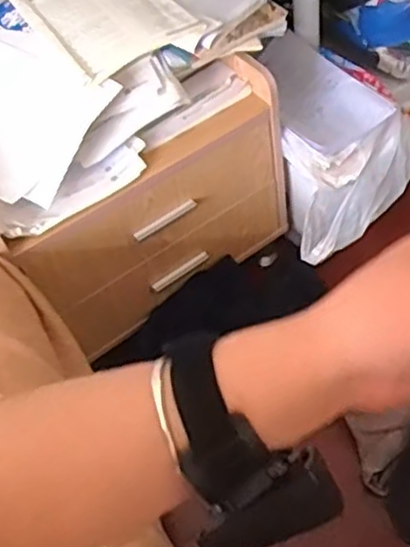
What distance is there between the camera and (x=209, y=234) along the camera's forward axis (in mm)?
1219

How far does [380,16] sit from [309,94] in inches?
9.26

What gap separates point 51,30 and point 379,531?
93.9 cm

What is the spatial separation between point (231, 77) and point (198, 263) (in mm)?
355

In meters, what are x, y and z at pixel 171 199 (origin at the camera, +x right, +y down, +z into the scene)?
(-0.054, -0.122, 1.094)

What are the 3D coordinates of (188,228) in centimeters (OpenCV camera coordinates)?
(-2.7, -8.0, 117.2)

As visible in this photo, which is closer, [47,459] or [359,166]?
[47,459]

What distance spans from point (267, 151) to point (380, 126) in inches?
8.64

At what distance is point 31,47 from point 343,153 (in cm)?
54.2

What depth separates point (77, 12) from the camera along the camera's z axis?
41.01 inches

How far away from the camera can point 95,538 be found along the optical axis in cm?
32.4

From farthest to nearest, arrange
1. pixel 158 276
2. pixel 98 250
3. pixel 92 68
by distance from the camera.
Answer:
pixel 158 276, pixel 98 250, pixel 92 68

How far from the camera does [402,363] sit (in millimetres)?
304

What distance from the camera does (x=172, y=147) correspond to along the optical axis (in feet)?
3.46

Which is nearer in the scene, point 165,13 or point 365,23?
point 165,13

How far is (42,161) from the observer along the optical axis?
97.9 centimetres

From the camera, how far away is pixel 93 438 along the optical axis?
0.31 metres

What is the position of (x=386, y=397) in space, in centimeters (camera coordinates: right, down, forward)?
(8.4, 5.6, 31.7)

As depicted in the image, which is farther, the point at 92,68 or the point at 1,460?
the point at 92,68

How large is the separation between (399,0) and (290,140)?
0.39m

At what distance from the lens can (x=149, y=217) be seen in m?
1.09

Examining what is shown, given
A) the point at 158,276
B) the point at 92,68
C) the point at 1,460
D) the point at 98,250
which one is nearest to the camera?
the point at 1,460

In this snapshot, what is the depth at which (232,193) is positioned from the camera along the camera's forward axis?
1172 mm
